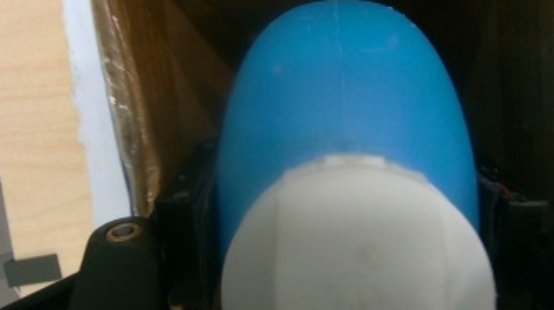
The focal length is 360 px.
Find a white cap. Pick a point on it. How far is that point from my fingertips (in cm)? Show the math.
Where the fingertips would meet: at (328, 159), depth: about 11.2 cm
White cap: at (356, 262), depth: about 5.3 cm
Ahead = object depth - fingertip depth = 5.3 - 11.2 = -5.9 cm
Right of the fingertips: about -0.2 cm
Down from the fingertips: about 1.2 cm
Distance = sqrt(ahead^2 + right^2 + down^2) = sqrt((-5.9)^2 + (-0.2)^2 + 1.2^2) = 6.0 cm
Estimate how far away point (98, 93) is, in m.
0.24
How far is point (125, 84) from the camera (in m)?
0.06
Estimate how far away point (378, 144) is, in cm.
6.2
